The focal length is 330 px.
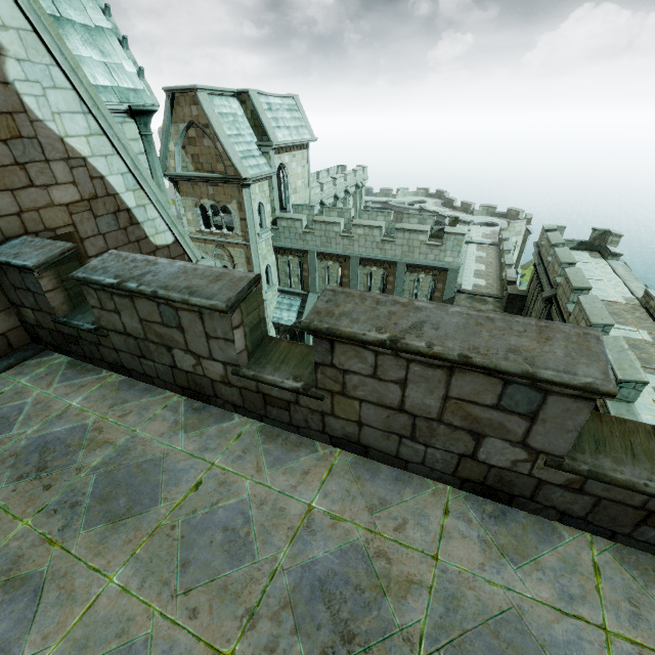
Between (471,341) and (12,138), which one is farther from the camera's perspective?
(12,138)

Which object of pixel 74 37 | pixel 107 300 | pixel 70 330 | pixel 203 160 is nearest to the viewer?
pixel 107 300

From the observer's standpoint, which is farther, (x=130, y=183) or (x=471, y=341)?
(x=130, y=183)

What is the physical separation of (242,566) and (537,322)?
3249 mm

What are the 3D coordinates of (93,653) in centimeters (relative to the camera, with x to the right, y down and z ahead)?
(-167, 233, 235)

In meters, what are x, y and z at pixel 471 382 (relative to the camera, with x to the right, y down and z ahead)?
(1.17, 0.45, 2.66)

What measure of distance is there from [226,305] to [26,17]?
561 cm

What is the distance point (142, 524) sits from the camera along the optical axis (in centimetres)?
310

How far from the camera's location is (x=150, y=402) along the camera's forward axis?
14.6 feet

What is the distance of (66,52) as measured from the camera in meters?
5.18

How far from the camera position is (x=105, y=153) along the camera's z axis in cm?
614

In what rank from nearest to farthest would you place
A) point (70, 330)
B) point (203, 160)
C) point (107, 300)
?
point (107, 300)
point (70, 330)
point (203, 160)

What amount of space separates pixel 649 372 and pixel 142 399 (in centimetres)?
1461

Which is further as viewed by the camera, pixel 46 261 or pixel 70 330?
pixel 70 330

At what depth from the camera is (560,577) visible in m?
2.69

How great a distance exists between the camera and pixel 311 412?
12.0 ft

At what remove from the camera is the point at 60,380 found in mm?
4871

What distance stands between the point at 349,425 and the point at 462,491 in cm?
130

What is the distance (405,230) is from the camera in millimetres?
20000

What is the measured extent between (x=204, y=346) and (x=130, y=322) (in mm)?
1153

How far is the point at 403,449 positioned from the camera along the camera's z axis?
3.36m

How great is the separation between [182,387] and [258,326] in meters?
1.50

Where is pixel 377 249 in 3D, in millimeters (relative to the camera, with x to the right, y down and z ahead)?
(3225, -5088, 21281)
